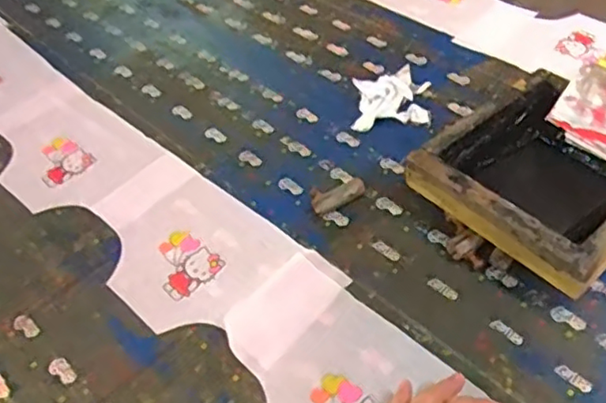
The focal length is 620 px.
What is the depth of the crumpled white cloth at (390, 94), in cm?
83.1
